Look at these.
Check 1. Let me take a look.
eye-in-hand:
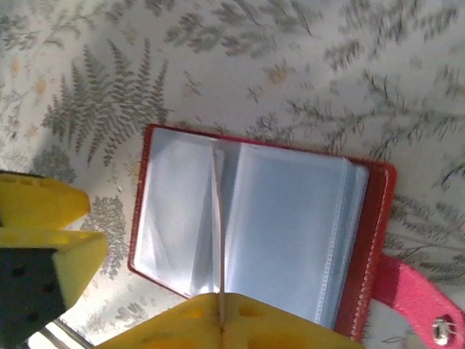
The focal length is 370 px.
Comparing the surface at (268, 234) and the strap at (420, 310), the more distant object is the surface at (268, 234).
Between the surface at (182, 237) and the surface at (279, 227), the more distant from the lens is the surface at (182, 237).
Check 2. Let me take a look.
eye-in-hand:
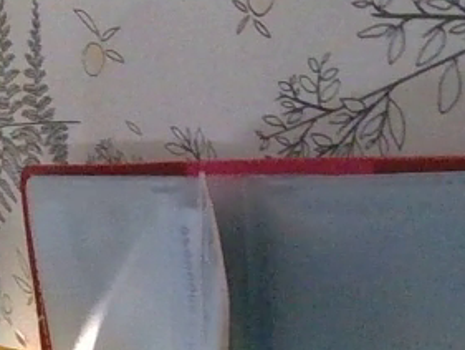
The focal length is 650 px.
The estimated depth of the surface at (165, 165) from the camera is 14 cm.
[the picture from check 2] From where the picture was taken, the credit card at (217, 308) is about 12 cm away.
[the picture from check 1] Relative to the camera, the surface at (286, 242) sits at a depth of 19 cm.
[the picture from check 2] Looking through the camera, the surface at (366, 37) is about 10 cm away.
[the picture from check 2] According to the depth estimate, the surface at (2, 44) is 18 cm from the camera.
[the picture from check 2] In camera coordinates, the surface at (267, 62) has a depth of 12 cm.
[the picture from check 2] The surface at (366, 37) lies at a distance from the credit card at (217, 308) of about 5 cm.
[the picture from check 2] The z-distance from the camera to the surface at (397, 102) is 10 cm.
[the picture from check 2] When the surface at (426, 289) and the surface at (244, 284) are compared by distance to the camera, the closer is the surface at (426, 289).
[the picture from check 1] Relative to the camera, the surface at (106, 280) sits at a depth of 28 cm.
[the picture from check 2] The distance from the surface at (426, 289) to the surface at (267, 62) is 5 cm.
